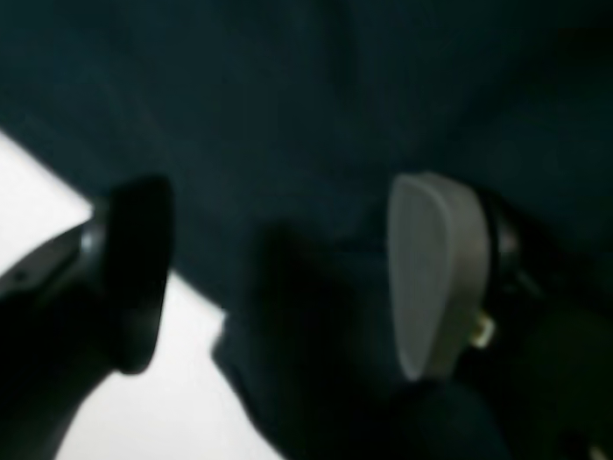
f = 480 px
Checking the surface at (172, 1) against the surface at (567, 3), the farther from the camera turns out to be the surface at (172, 1).
A straight line from the surface at (73, 203) to the surface at (604, 97) would be 16.3 cm long.
The estimated depth of the surface at (73, 203) from the camera is 17.0 cm.
The surface at (244, 170) lies at a distance from the surface at (172, 1) of about 5.1 cm.
In camera coordinates, the surface at (604, 97) has a depth of 10.0 cm.
In the comparison between the surface at (189, 246) and the surface at (6, 417), the closer to the camera is the surface at (6, 417).
